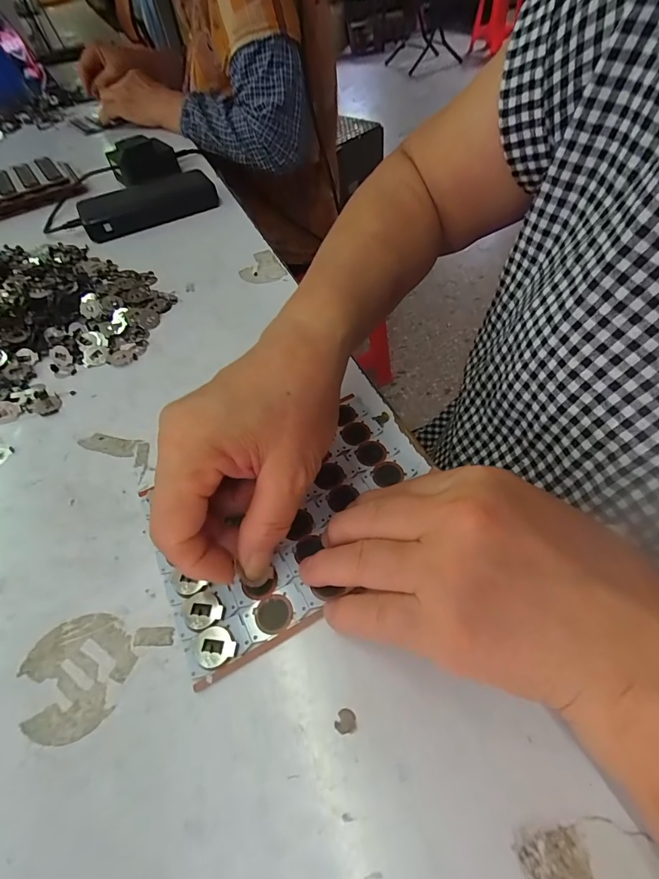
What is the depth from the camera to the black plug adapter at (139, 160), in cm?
53.8
